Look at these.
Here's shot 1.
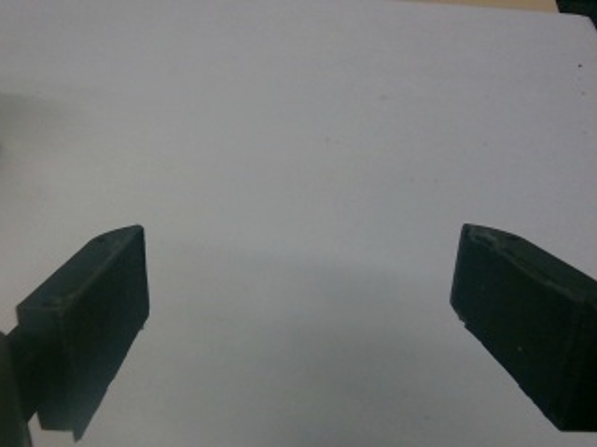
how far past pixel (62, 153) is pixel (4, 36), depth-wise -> Approx. 8.2 centimetres
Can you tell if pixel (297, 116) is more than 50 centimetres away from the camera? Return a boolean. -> False
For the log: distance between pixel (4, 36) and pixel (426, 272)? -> Approx. 36.9 centimetres
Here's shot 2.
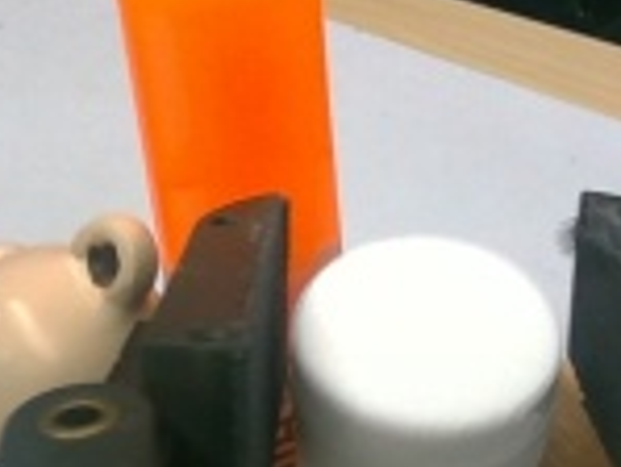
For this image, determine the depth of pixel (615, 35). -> Approx. 165.7 centimetres
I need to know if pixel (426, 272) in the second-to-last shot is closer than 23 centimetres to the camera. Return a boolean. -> True
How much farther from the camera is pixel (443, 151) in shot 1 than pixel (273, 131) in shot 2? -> 12.1 centimetres
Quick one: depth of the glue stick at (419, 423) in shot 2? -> Approx. 7.0 centimetres
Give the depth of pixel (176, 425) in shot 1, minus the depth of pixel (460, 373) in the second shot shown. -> 7.3 centimetres
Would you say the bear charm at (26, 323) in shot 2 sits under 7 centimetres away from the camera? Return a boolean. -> False
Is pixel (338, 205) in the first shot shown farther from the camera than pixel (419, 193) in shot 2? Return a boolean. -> False
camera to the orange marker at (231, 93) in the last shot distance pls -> Approx. 10.5 centimetres
